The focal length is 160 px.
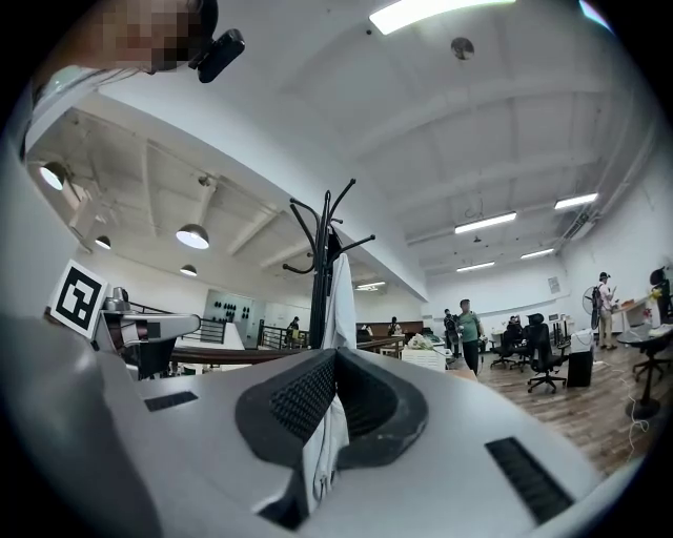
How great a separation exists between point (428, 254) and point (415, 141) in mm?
3580

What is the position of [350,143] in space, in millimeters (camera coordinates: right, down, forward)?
(196, -1974, 2095)

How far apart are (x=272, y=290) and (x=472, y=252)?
770.4cm

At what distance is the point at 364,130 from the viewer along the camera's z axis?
74.51 inches

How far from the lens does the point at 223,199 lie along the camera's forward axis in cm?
304.6

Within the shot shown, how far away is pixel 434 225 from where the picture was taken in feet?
11.865

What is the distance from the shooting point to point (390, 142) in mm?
2016

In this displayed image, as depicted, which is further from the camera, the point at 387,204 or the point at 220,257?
the point at 220,257

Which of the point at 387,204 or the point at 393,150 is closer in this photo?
the point at 393,150

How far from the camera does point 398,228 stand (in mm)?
3631

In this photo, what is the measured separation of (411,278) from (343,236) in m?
2.740

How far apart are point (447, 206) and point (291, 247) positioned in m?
4.560

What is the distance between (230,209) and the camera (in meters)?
3.387

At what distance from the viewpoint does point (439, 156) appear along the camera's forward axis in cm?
207.1

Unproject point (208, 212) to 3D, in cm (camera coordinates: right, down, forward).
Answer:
(-341.0, -150.5, 338.0)

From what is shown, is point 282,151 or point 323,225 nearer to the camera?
point 323,225

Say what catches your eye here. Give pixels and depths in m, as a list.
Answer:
- coat rack (321,274): 0.537 m

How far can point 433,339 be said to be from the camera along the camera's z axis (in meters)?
0.994
